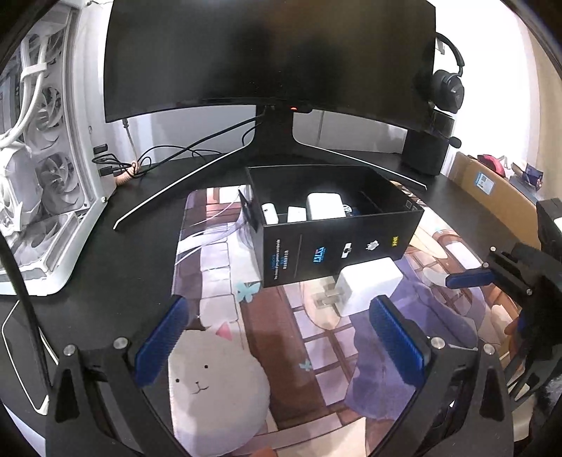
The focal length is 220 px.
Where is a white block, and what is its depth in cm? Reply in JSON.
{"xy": [325, 205], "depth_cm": 24.6}
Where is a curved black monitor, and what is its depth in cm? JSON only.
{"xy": [269, 56], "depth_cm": 23.8}
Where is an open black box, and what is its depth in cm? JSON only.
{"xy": [337, 246], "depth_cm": 18.9}
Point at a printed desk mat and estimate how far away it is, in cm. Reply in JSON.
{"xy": [224, 267], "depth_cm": 22.2}
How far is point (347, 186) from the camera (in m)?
0.294
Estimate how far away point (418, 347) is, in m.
0.063
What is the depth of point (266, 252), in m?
0.173
